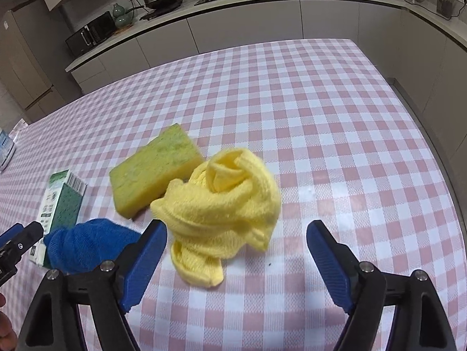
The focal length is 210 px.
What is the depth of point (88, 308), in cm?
13.8
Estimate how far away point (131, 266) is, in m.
0.071
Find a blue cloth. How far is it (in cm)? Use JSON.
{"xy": [90, 246], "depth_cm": 13.9}
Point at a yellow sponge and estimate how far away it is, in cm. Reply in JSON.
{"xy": [154, 176], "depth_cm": 18.8}
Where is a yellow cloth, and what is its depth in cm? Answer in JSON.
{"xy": [223, 207], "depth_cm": 11.1}
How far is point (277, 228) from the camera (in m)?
0.157
